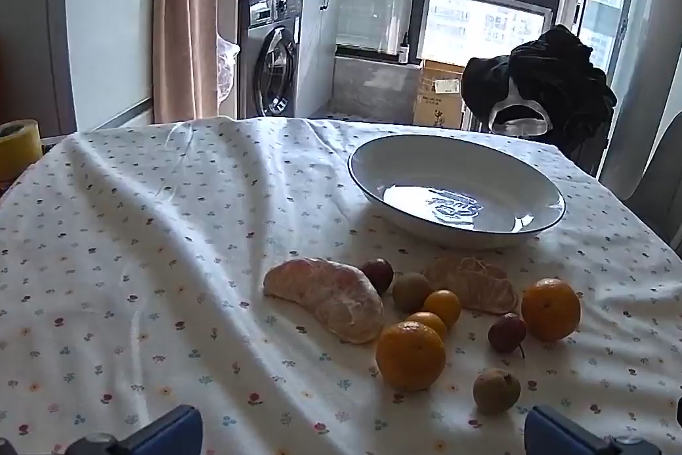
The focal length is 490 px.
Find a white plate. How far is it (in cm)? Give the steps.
Location: (449, 191)
Endpoints: (349, 169), (561, 217)
Apparent size = sqrt((561 - 349)^2 + (217 - 169)^2) = 217 px
Actual size: about 20.0 cm
Depth = focal length * actual size / apparent size = 490 * 20.0 / 217 = 45.2 cm
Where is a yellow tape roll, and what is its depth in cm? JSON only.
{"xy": [12, 146], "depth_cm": 43.9}
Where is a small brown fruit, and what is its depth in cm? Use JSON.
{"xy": [380, 274], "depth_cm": 34.6}
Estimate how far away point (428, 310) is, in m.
0.326
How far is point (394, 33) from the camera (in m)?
2.700
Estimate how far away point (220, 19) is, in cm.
147.6
